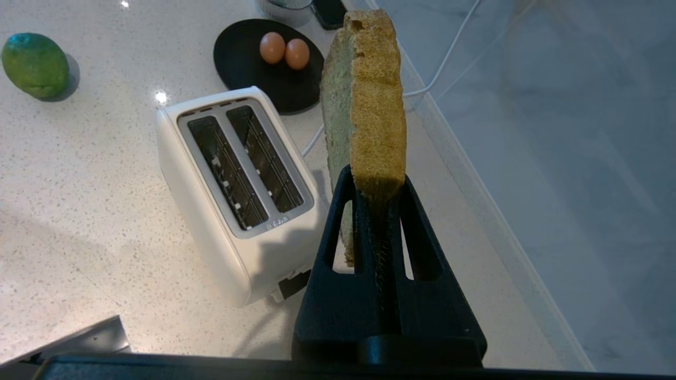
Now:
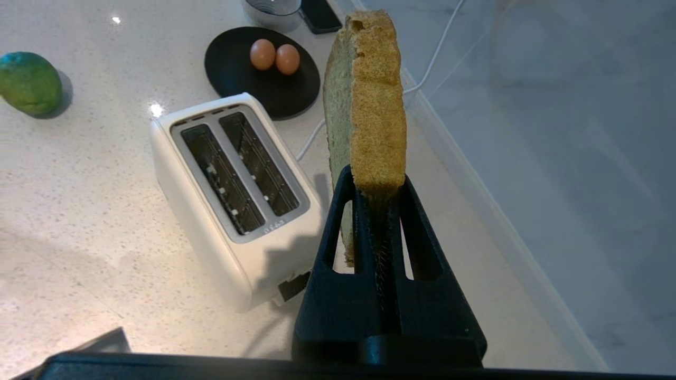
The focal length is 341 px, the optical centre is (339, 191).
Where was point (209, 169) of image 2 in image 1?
[214, 161]
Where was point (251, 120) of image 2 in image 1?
[258, 114]
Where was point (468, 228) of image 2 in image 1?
[470, 233]
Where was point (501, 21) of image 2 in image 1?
[515, 27]
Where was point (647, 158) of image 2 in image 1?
[655, 172]
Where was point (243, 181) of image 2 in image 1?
[248, 176]
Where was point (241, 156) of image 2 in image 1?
[246, 150]
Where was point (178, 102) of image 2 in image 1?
[186, 92]
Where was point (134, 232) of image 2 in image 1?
[135, 220]
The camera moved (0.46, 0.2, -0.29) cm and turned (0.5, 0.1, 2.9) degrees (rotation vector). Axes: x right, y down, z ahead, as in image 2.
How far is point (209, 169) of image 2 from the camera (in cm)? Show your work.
In image 1: (214, 161)
Lens distortion: small
Without the rotation = (214, 161) rotated by (-0.5, -0.1, -2.9) degrees = (212, 170)
Disparity in x = 212 - 209 = 3 px, too small to triangulate
Estimated depth: about 35.1 cm
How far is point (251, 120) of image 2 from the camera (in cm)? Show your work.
In image 1: (258, 114)
Lens distortion: small
Without the rotation = (258, 114) rotated by (-0.5, -0.1, -2.9) degrees = (254, 121)
Disparity in x = 254 - 251 = 3 px, too small to triangulate
Estimated depth: about 38.7 cm
